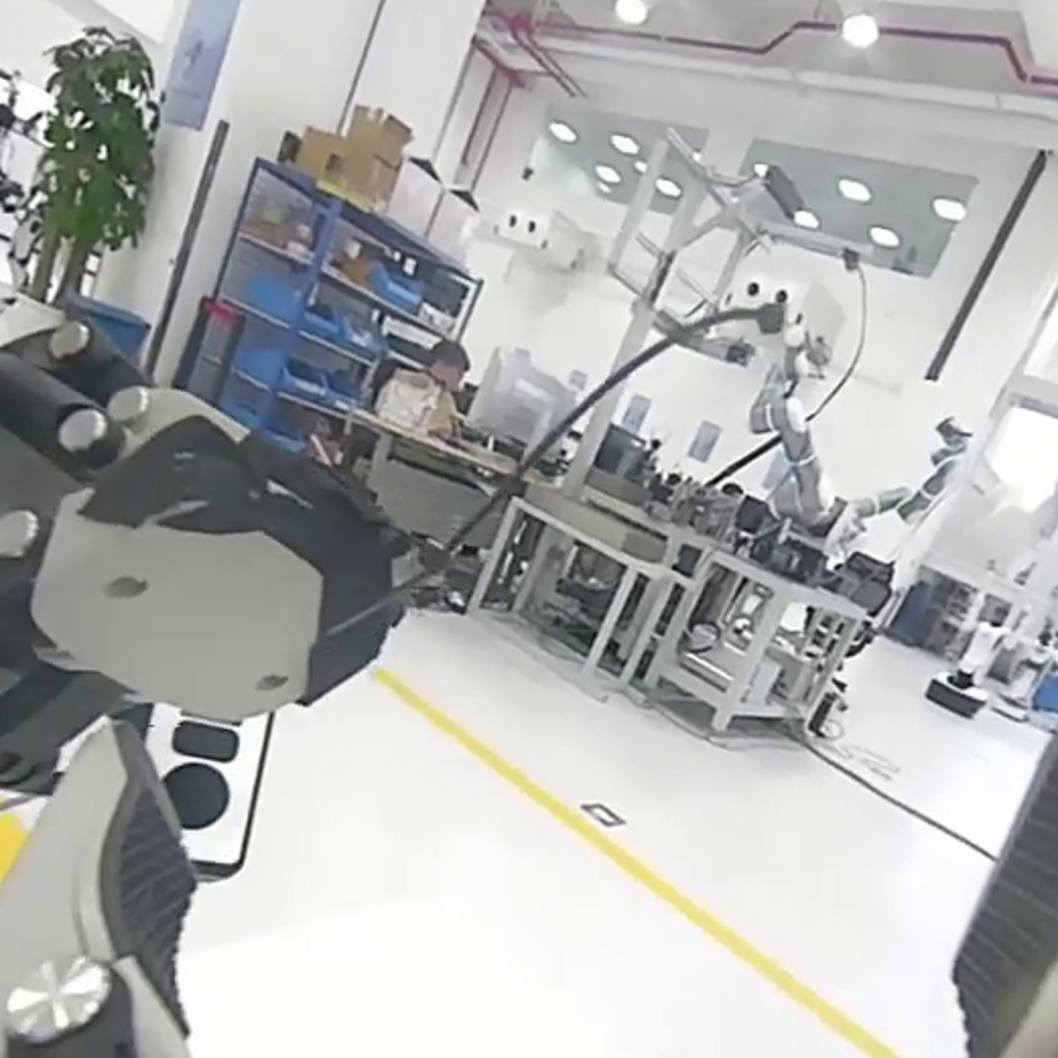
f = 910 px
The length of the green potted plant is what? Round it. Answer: 128 centimetres
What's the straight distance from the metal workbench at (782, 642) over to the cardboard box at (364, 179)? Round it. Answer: 327 centimetres
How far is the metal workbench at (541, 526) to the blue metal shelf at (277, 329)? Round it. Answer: 184 centimetres
